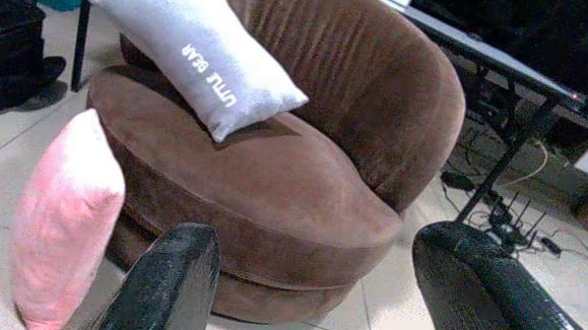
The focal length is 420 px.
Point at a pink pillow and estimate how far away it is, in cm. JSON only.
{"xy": [71, 201], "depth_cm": 64.3}
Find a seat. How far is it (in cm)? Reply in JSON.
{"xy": [303, 193], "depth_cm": 80.7}
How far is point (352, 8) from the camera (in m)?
1.10
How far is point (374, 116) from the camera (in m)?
1.03
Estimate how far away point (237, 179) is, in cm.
76.7
